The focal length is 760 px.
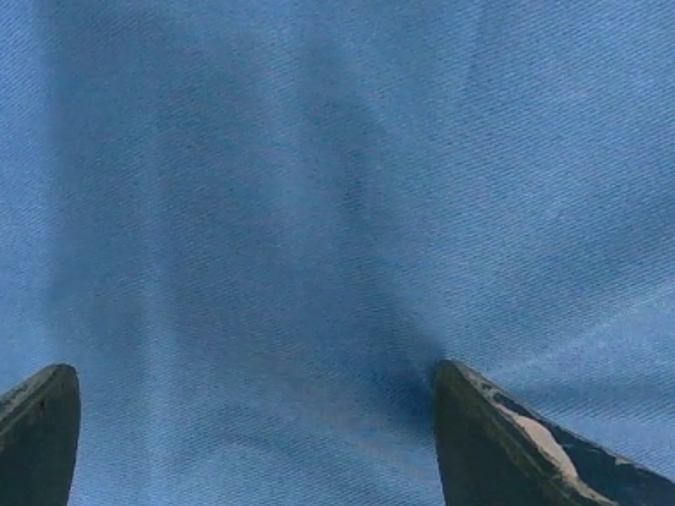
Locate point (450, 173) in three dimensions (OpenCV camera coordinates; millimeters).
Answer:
(20, -14, 142)

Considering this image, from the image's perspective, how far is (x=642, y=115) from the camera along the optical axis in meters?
0.136

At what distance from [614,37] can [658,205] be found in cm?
3.0

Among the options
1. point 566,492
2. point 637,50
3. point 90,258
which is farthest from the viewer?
point 90,258

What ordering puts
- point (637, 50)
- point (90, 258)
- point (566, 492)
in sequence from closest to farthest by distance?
point (566, 492) → point (637, 50) → point (90, 258)

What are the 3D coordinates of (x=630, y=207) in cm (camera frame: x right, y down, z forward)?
(5.1, -0.8, 14.1)

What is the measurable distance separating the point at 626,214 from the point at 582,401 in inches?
1.47

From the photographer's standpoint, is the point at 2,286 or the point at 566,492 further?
the point at 2,286

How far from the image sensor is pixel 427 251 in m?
0.146

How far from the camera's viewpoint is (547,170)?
0.140 m

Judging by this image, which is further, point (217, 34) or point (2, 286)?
point (2, 286)

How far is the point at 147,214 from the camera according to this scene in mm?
150

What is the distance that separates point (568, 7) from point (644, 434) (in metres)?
0.082

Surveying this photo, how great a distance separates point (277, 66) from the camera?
140 mm

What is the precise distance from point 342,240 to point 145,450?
0.216 ft

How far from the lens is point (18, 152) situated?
0.151 metres

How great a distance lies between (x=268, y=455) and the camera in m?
0.160

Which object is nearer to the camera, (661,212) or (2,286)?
(661,212)

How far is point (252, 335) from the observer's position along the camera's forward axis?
0.154 metres

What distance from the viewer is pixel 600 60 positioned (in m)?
0.135

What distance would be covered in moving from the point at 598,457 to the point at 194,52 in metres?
0.096

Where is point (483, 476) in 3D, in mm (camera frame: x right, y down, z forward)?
(21, 33, 115)

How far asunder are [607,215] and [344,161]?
4.8 cm
